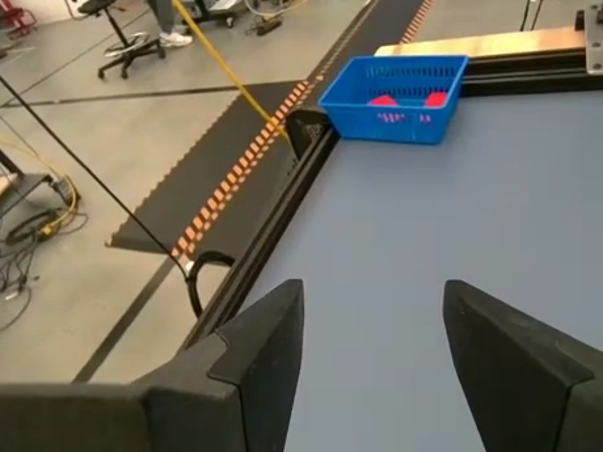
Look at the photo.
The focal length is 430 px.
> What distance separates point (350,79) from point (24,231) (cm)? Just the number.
244.4
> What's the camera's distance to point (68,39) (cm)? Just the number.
531.0
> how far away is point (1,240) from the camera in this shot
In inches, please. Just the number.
95.4
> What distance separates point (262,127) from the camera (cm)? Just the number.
244.6
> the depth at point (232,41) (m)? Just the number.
3.813
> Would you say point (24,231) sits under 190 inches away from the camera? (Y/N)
Y
